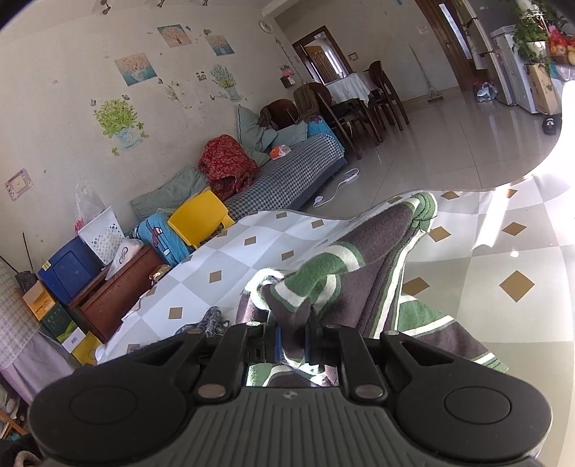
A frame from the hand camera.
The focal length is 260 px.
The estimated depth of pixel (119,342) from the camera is 70.3 centimeters.
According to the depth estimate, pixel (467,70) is 295.6 centimeters from the camera.
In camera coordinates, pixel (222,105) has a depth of 219.5 centimeters.
